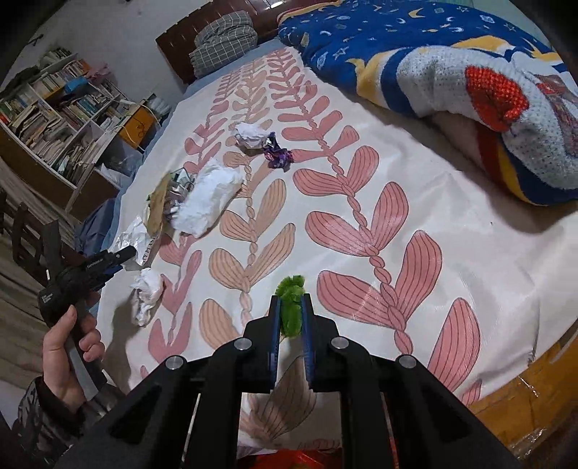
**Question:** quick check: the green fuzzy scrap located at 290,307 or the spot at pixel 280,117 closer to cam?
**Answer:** I'd say the green fuzzy scrap located at 290,307.

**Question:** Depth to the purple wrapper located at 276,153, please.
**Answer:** I'd say 27.2 cm.

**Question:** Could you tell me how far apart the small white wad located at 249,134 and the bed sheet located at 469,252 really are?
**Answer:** They're about 32.0 cm apart.

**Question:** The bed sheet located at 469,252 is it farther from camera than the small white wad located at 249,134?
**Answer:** no

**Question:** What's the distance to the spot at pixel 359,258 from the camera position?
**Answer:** Around 18.0 cm.

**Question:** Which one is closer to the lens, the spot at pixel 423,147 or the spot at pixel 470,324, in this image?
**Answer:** I'd say the spot at pixel 470,324.

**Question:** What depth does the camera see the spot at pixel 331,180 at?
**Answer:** Looks like 23.4 cm.

